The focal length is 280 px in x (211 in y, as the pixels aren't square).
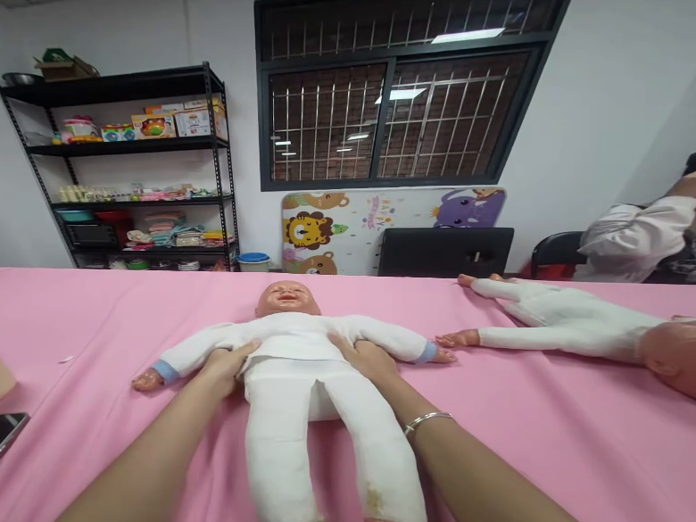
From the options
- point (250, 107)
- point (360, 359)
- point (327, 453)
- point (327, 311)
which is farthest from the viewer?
point (250, 107)

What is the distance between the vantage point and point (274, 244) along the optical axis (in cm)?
226.9

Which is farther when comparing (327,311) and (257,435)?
(327,311)

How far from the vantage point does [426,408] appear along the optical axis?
1.057ft

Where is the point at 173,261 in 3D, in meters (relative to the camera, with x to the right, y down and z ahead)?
(-1.428, -0.020, 2.105)

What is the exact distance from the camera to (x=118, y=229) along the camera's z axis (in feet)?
6.546

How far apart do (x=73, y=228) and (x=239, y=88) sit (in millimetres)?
1915

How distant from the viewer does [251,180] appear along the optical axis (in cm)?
213.8

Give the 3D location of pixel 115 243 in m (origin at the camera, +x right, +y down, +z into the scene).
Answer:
(-1.935, -0.230, 1.996)

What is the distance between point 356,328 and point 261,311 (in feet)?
0.504

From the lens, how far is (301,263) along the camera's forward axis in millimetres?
2395

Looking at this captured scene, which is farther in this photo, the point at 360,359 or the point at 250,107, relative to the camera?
the point at 250,107

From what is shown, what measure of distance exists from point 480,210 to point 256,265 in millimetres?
1848

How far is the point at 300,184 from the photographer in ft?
7.381

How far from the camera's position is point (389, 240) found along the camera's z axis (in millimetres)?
2639

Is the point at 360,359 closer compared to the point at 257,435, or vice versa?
the point at 257,435

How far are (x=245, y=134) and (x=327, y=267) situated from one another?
1453mm

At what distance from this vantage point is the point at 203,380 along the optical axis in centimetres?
27.9

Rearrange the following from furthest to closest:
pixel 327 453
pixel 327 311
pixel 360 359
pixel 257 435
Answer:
pixel 327 311 > pixel 360 359 > pixel 327 453 > pixel 257 435

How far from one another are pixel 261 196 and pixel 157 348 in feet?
6.566

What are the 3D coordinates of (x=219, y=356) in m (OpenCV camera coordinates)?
(-0.167, 0.171, 0.339)

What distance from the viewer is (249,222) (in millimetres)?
2227

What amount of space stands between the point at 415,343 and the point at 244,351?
256 millimetres
